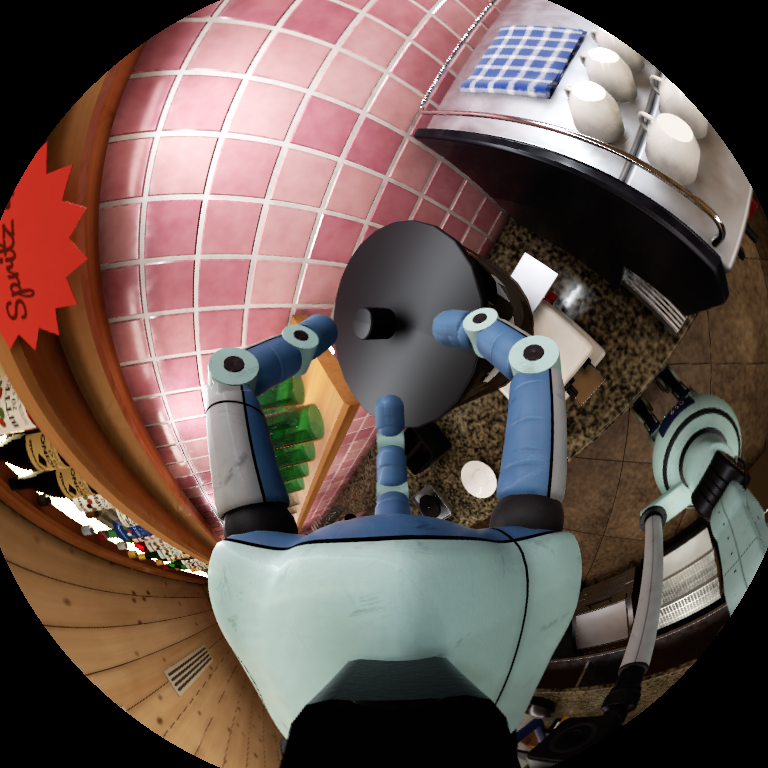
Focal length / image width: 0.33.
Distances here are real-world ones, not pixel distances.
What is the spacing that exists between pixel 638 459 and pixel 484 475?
122.5 centimetres

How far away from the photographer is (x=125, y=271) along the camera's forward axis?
0.212 m

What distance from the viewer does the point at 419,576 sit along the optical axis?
0.021 metres

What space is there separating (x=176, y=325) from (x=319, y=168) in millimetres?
367

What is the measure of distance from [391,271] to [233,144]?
322 mm

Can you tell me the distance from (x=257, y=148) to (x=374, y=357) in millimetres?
360

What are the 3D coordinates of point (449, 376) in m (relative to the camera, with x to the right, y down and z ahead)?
(0.047, -0.005, 0.178)

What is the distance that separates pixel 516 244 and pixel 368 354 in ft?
2.177

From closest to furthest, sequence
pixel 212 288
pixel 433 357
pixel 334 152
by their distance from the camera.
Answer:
1. pixel 433 357
2. pixel 334 152
3. pixel 212 288

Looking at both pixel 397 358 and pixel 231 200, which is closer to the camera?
pixel 397 358

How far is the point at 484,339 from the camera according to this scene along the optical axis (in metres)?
0.091

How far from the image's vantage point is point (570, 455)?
1.853ft

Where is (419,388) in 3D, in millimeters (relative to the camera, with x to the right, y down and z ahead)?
(29, 4, 202)

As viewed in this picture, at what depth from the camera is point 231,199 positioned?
0.257 metres

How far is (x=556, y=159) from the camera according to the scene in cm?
14.1

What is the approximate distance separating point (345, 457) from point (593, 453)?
1.545 m

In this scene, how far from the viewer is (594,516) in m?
1.140

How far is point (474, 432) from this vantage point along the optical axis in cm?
82.0

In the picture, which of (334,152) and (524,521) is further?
(334,152)

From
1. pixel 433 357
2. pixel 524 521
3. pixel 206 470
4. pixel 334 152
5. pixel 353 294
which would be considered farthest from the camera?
pixel 206 470

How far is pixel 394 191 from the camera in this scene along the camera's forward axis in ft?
1.282

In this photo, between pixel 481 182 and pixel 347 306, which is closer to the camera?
pixel 347 306

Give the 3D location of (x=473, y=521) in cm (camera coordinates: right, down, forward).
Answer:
(35.5, 54.5, 85.3)
